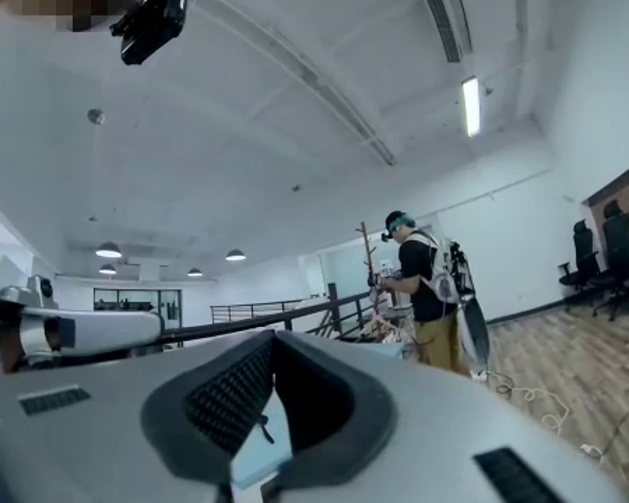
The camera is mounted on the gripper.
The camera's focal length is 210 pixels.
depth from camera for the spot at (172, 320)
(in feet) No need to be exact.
About 18ft from the camera.

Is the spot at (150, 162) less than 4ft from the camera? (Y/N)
N.

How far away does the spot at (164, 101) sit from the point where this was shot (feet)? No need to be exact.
It's about 6ft away.

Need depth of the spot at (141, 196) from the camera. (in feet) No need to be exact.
Close to 11ft.

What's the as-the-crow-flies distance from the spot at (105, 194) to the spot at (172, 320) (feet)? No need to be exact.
Close to 14ft.

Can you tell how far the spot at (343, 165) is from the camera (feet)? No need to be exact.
The spot at (343, 165) sits about 14ft away.

